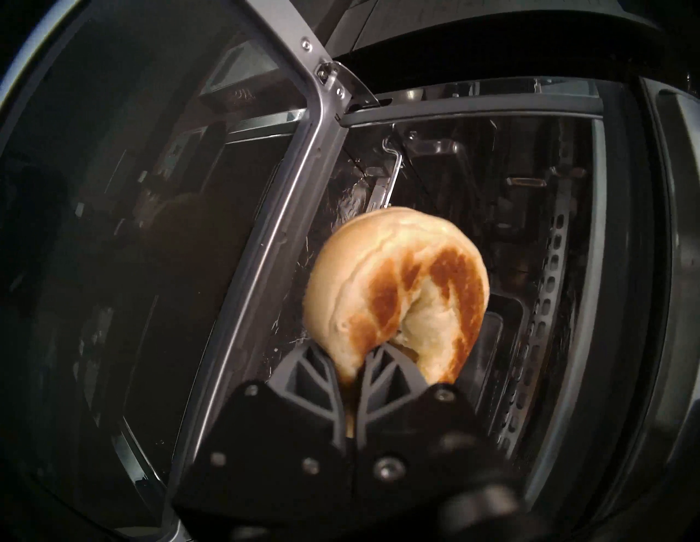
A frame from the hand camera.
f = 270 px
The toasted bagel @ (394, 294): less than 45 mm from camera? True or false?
false

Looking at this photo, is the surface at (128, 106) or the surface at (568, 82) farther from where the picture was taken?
Between the surface at (128, 106) and the surface at (568, 82), the more distant from the lens is the surface at (128, 106).

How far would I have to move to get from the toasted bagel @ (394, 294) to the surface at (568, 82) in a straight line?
In the real scene, the toasted bagel @ (394, 294) and the surface at (568, 82) are separated by 147 mm, point to point.

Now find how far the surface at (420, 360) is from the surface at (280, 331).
The estimated distance from the surface at (420, 360) to the surface at (280, 331) is 92 mm.

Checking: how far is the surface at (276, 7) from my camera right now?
Looking through the camera, the surface at (276, 7) is about 121 mm away.

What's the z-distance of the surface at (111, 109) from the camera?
Looking through the camera, the surface at (111, 109) is about 125 mm away.

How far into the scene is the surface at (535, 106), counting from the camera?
The depth of the surface at (535, 106) is 116 mm.

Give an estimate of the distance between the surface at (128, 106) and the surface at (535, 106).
Measured point to point, the surface at (128, 106) and the surface at (535, 106) are 227 mm apart.

